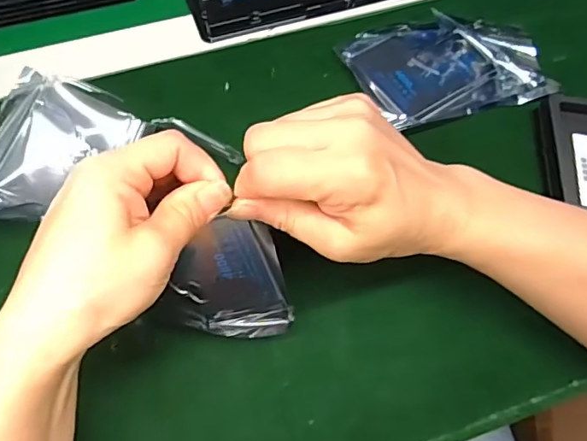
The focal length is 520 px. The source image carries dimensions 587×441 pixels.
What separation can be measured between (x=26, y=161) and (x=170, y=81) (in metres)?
0.117

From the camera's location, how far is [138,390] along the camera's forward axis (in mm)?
299

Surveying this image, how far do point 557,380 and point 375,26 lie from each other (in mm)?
272

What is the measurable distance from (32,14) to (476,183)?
1.182ft

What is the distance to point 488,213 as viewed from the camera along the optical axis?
26.6 centimetres

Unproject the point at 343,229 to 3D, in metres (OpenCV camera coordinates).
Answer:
(0.022, 0.002, 0.243)

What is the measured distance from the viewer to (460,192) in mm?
267

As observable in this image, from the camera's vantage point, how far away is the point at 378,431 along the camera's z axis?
1.002 feet

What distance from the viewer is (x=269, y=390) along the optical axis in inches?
12.14

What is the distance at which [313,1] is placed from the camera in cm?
41.4

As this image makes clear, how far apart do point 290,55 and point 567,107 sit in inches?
8.00

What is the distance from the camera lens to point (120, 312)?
220 millimetres

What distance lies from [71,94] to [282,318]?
204 mm

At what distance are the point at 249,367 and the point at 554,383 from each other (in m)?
0.175

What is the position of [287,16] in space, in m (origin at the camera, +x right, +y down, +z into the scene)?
(-0.006, -0.170, 0.413)

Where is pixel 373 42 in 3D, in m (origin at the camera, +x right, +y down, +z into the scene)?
(0.062, -0.141, 0.397)

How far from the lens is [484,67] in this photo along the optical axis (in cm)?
39.6

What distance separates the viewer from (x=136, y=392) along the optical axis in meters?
0.299
